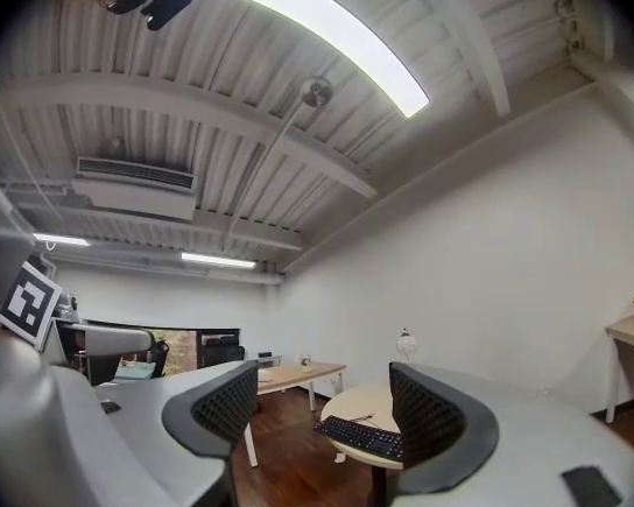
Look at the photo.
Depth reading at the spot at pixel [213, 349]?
About 2.80 m
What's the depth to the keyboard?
About 0.45 m
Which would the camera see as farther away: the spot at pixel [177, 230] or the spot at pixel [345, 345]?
The spot at pixel [177, 230]
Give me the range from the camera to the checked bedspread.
Checked bedspread not visible
